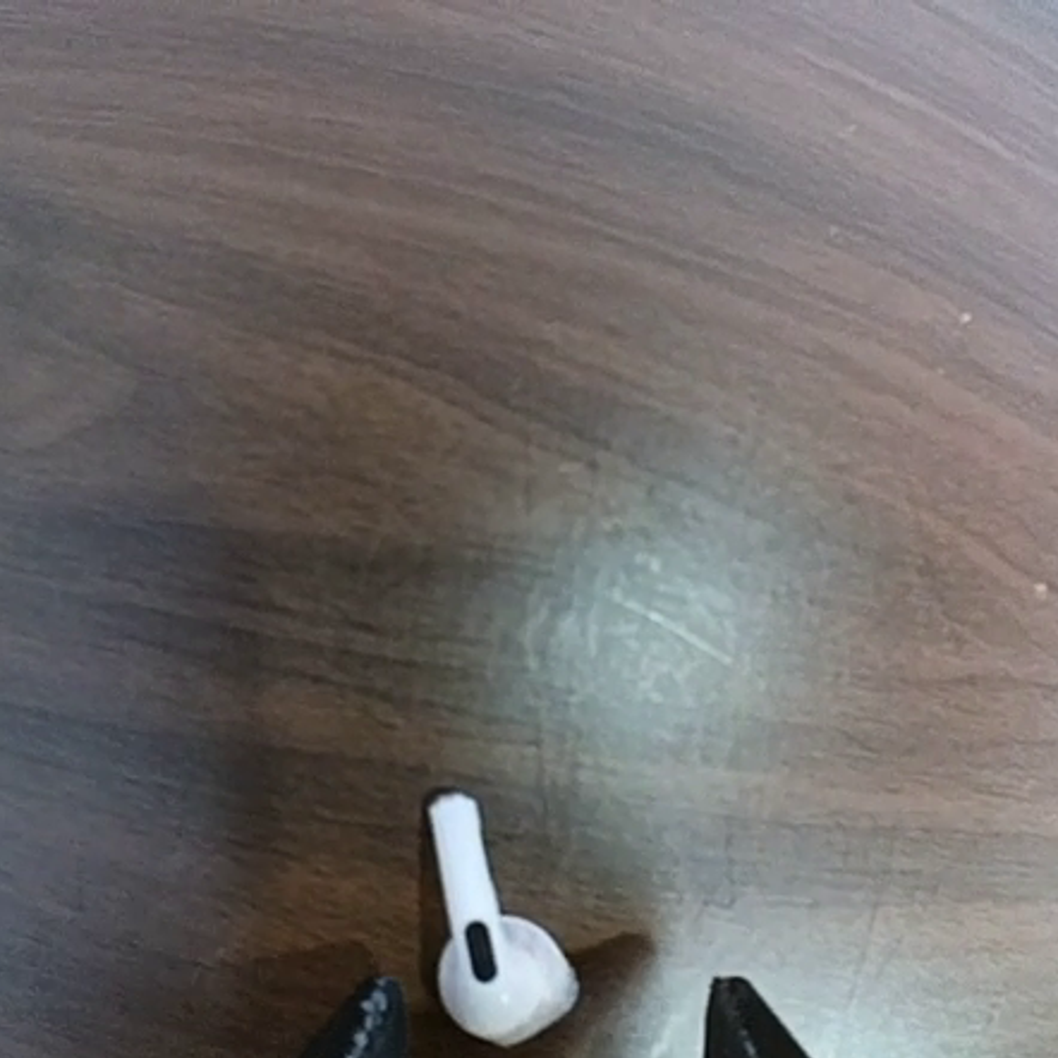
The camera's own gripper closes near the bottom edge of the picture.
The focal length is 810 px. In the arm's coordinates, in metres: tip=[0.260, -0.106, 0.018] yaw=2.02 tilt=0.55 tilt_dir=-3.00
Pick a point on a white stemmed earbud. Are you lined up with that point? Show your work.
White stemmed earbud: at (487, 946)
Where the gripper would land: (545, 994)
Offset right in the picture ≈ -0.008 m
Offset up in the picture ≈ 0.007 m
Picture right, in the arm's axes = (cos(yaw), sin(yaw)) = (cos(2.02), sin(2.02)) = (-0.434, 0.901)
Picture up, in the arm's axes = (-sin(yaw), cos(yaw)) = (-0.901, -0.434)
Move = offset right * picture right + offset up * picture up = -0.008 * (-0.434, 0.901) + 0.007 * (-0.901, -0.434) = (-0.003, -0.010) m
New position = tip + move = (0.260, -0.106) + (-0.003, -0.010) = (0.257, -0.116) m
Length of the move = sqrt((-0.003)^2 + (-0.010)^2) = 0.010 m
Lined up (within 0.02 m)? 0.010 < 0.02, so yes
